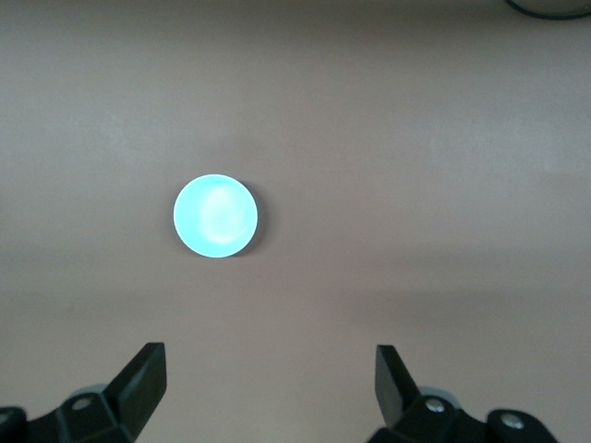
What's the along-axis gap between the gripper tips and the light blue bowl seen at (216, 216)? Answer: approximately 38.7 centimeters
Which way should the end effector shift to line up with the light blue bowl seen at (216, 216), left or right? Answer: left
up/down in my cam frame to face the light blue bowl seen at (216, 216) Answer: up
